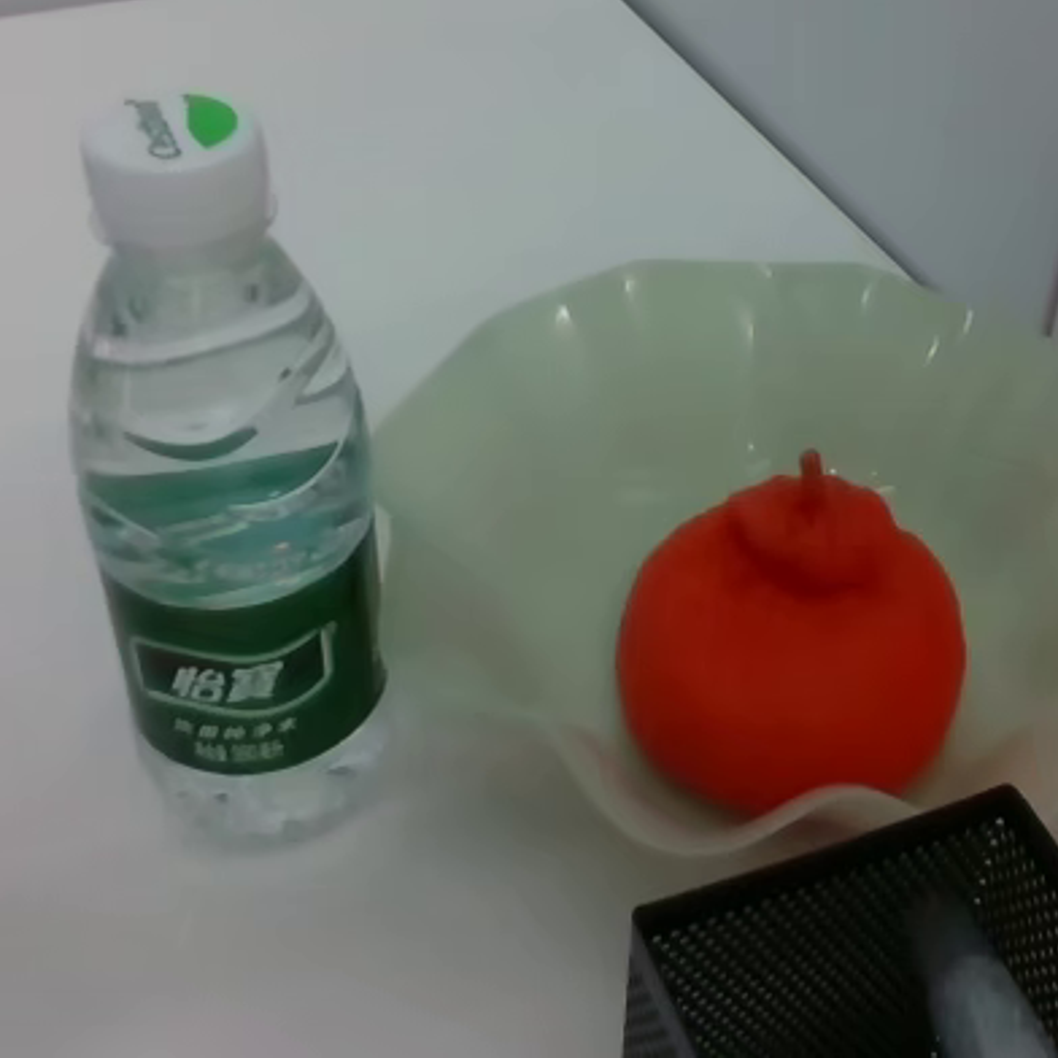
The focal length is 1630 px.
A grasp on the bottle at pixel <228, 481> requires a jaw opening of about 59mm.
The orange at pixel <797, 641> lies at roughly 386mm from the camera.
